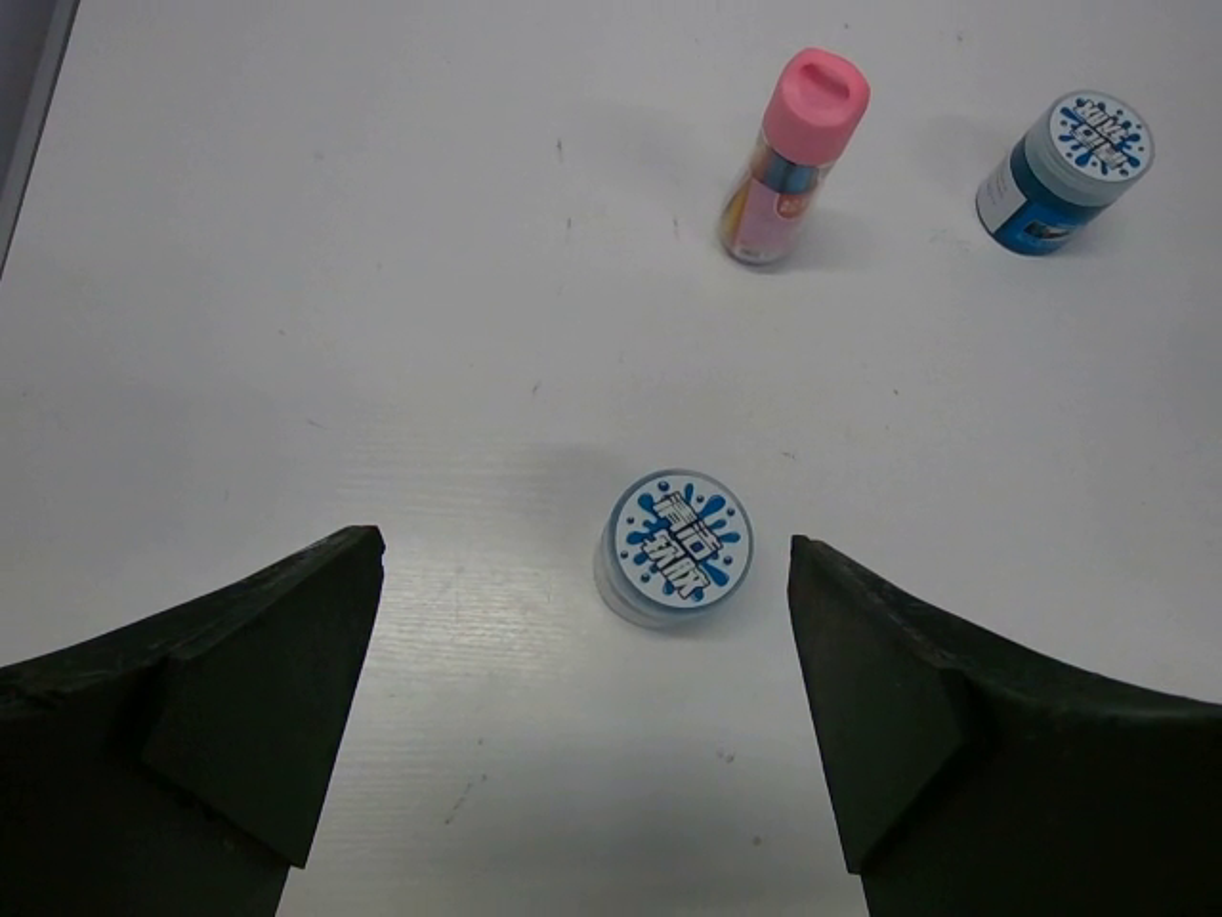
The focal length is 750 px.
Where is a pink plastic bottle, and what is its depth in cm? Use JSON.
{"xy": [821, 96], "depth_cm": 33.0}
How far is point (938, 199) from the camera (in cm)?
47.2
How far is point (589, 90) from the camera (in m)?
0.47
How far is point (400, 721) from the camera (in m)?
0.35
